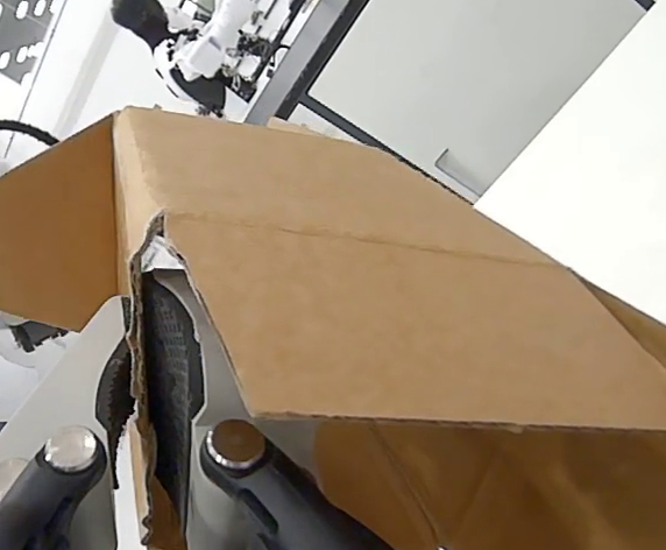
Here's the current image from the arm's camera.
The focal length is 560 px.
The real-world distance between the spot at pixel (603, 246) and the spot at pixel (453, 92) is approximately 47 centimeters.
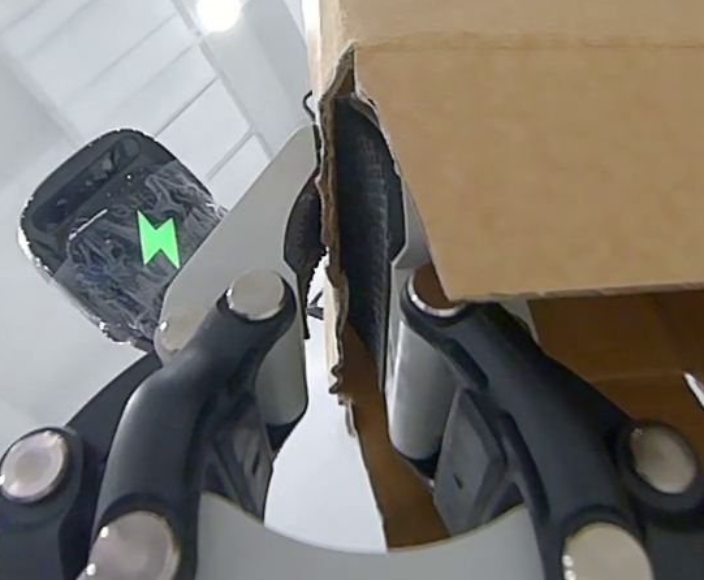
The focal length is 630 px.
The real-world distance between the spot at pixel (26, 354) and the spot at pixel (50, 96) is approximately 154 centimeters.
